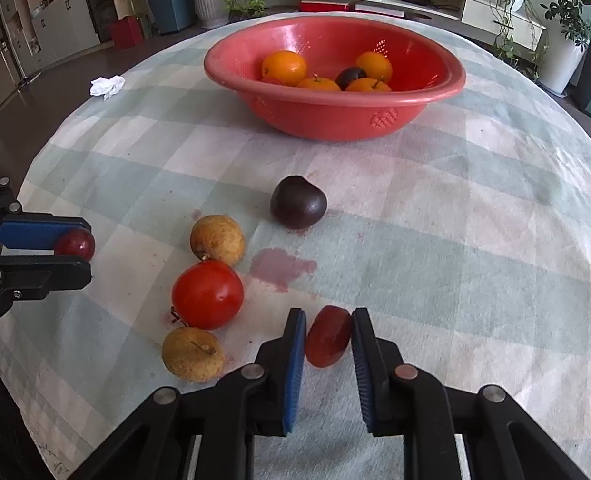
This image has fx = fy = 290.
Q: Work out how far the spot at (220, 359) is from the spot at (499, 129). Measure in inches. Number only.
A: 11.3
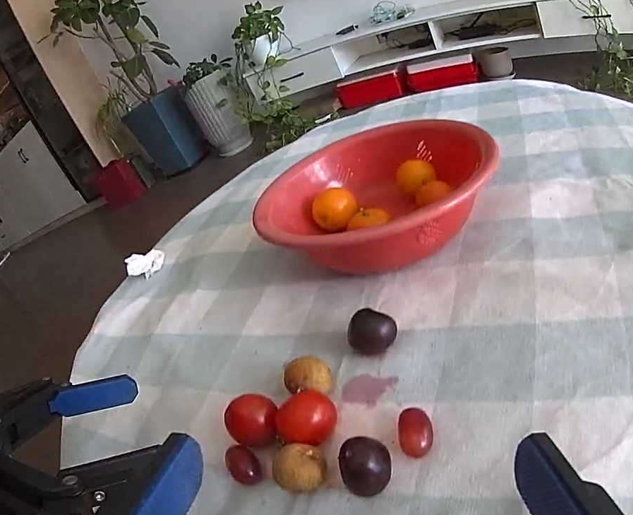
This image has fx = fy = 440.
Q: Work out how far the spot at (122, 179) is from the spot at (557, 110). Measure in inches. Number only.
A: 111.5
